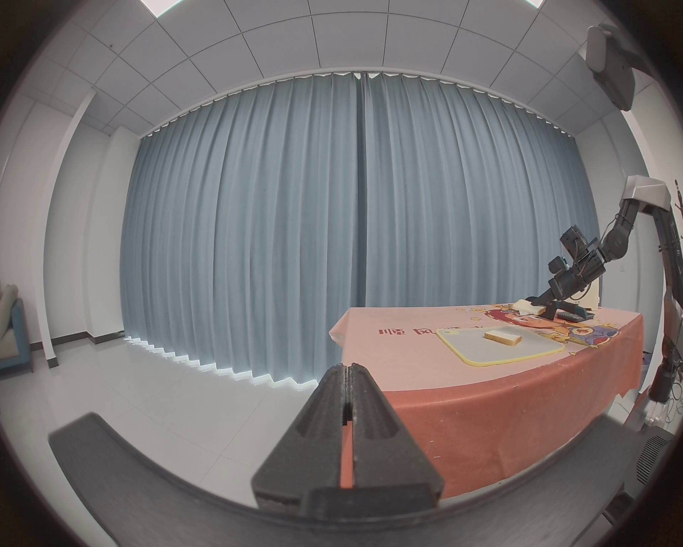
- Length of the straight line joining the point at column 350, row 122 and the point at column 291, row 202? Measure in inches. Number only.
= 32.3
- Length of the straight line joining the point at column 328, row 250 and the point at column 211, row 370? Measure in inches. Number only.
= 60.2
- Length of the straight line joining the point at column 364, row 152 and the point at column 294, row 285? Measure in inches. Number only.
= 44.5
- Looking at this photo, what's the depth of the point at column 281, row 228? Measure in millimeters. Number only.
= 1324
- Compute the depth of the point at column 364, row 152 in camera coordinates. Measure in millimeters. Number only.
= 1246
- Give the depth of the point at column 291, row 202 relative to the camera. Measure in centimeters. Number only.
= 130.7
